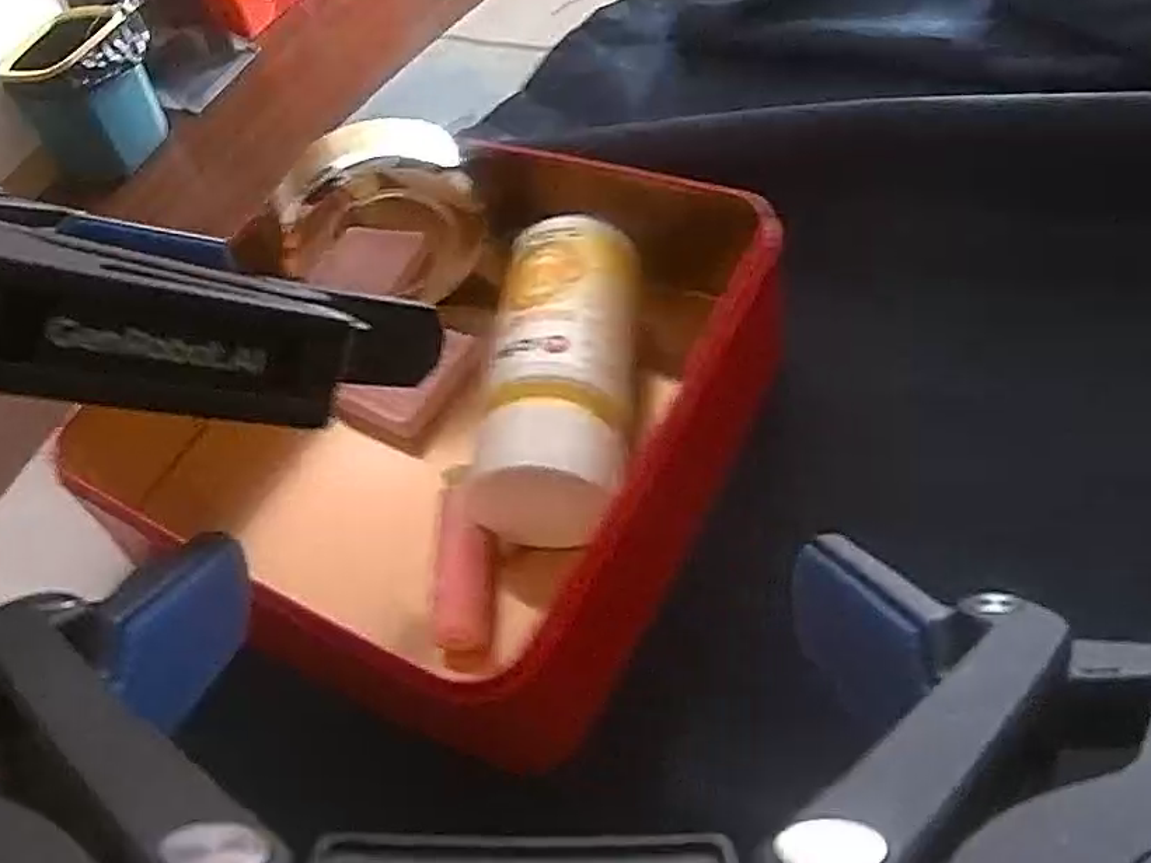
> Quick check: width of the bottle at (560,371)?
4.3 cm
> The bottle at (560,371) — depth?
30.1 cm
